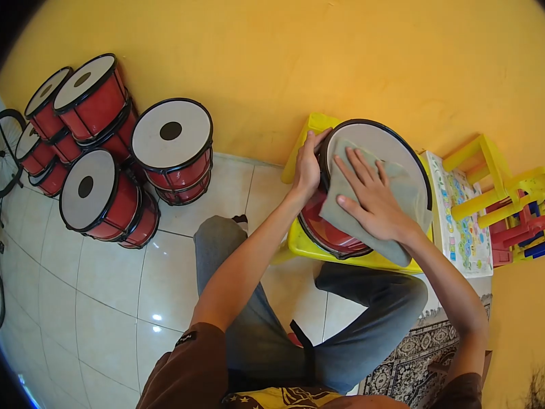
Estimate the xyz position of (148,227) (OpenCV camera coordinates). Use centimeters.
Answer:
(-51.2, 8.9, 75.4)

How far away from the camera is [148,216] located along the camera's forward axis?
0.764 meters

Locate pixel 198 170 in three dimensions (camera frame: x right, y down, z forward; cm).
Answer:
(-25.7, -11.7, 69.1)

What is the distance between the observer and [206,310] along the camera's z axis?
0.271 meters

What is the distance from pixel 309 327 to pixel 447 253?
1.994ft

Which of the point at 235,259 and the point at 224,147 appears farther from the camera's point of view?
the point at 224,147

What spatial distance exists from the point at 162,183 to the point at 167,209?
24.2cm

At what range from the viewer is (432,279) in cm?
24.2

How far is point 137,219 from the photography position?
0.615 meters

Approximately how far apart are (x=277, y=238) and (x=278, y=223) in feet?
0.075

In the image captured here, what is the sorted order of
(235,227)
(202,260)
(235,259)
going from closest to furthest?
(235,259) < (202,260) < (235,227)

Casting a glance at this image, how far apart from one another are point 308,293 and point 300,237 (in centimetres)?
46.9

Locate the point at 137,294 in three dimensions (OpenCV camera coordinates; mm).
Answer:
(-629, 400, 748)

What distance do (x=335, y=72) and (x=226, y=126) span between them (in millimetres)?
439

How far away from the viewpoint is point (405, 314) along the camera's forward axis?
372 mm

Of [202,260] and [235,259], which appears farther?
[202,260]

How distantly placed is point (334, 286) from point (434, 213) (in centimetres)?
46.9

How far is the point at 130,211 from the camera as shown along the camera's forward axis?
1.849 feet

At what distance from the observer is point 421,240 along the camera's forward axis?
10.30 inches

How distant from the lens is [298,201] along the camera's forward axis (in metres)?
0.333

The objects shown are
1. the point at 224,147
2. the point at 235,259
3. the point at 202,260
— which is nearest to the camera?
the point at 235,259

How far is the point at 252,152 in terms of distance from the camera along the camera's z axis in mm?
906
